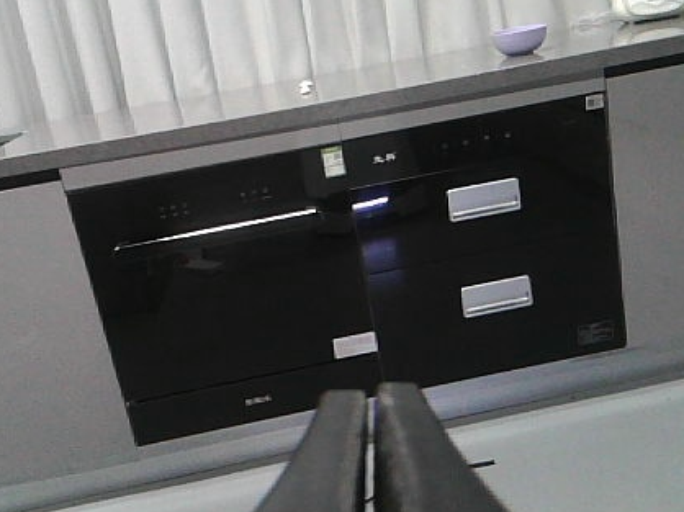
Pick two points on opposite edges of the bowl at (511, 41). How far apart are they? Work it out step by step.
Real size ≈ 11.3 cm
Edge pixels: (494, 44), (544, 37)
Apparent size = √((544 - 494)² + (44 - 37)²) = 50 px
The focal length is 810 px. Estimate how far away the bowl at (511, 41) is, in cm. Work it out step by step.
Depth = focal length × real size / apparent size = 810 × 11.3 / 50 = 183.1 cm
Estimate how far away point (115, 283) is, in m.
1.744
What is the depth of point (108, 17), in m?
2.231
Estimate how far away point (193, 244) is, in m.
1.737
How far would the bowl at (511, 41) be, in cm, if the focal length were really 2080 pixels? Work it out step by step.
Depth = focal length × real size / apparent size = 2080 × 11.3 / 50 = 470.1 cm
